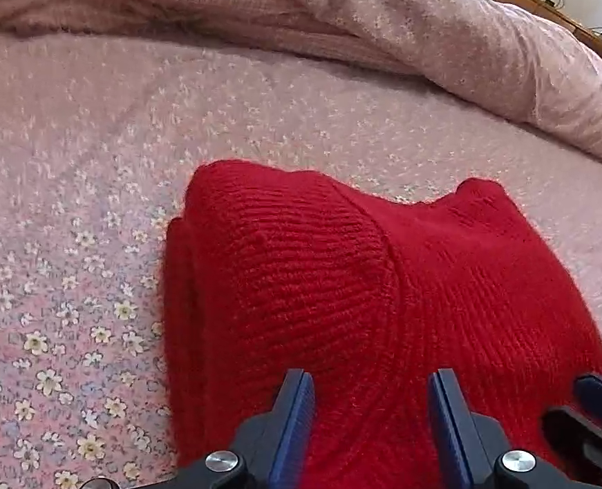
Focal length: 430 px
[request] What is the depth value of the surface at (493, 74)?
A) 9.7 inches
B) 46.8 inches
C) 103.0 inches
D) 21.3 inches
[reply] D)
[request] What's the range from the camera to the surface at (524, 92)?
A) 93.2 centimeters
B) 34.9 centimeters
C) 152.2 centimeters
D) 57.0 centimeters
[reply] D)
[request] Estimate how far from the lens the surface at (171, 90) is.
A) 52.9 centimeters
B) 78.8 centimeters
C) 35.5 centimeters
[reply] C)
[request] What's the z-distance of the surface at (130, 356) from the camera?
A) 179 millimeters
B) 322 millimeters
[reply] A)
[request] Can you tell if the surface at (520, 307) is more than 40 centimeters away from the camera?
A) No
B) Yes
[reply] A)
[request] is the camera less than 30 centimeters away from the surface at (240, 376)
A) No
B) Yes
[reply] B)
